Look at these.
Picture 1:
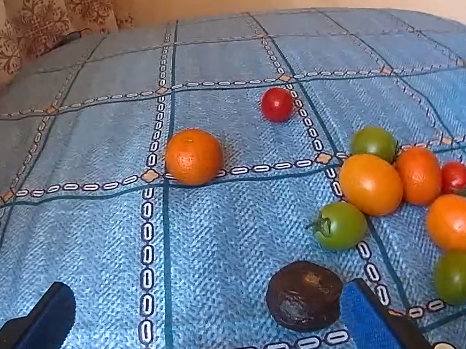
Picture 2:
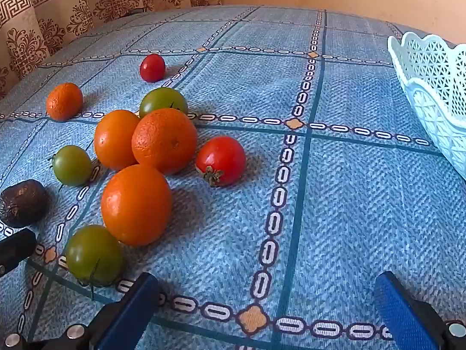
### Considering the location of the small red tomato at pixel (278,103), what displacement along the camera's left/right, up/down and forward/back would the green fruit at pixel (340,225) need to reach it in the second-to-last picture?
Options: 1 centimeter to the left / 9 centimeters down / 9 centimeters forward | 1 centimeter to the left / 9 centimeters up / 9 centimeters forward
1 centimeter to the left / 9 centimeters up / 9 centimeters forward

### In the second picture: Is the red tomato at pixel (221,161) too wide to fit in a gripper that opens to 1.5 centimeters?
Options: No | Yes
Yes

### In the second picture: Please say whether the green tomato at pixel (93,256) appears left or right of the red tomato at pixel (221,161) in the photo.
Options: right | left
left

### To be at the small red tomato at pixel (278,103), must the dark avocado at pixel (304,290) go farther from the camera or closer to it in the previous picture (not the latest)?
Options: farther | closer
farther

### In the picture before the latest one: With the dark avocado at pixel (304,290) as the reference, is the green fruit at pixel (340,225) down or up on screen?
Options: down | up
up

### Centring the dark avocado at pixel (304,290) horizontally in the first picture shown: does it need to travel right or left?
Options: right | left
left

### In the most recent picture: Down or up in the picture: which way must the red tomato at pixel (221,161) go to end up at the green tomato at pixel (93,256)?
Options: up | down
down

